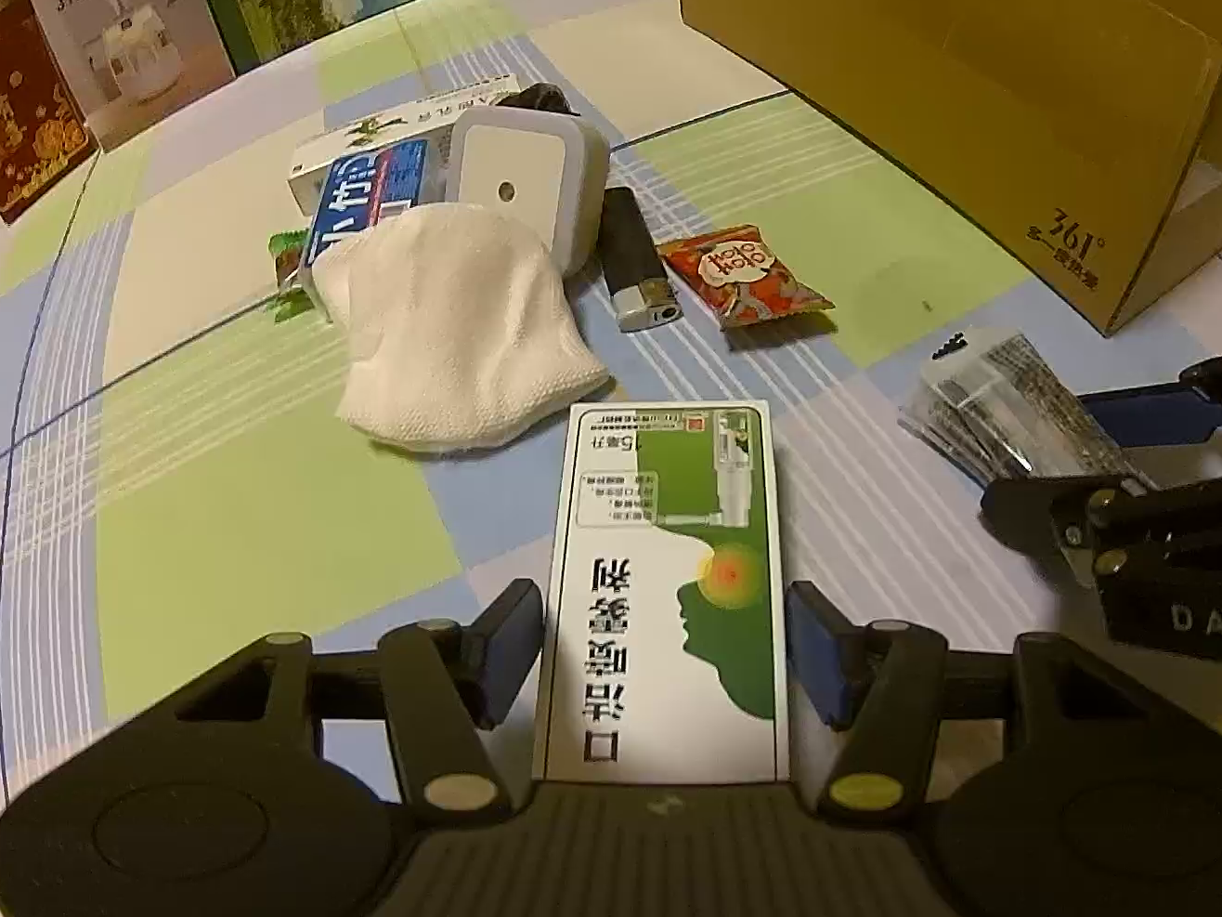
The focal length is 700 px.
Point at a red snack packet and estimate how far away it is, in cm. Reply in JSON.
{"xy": [748, 279], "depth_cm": 23.7}
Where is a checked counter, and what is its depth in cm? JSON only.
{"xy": [219, 488], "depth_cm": 22.1}
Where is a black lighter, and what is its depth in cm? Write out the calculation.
Position in the image: (632, 265)
Edge pixels: (601, 269), (656, 249)
Span in the image = sqrt((656 - 601)^2 + (269 - 249)^2) = 59 px
Real span: about 2.3 cm
Depth = focal length * real span / span in the image = 700 * 2.3 / 59 = 27.3 cm
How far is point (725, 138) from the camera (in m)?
0.324
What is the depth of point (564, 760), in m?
0.133
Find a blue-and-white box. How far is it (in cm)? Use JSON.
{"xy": [368, 181], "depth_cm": 27.1}
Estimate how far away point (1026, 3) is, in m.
0.186
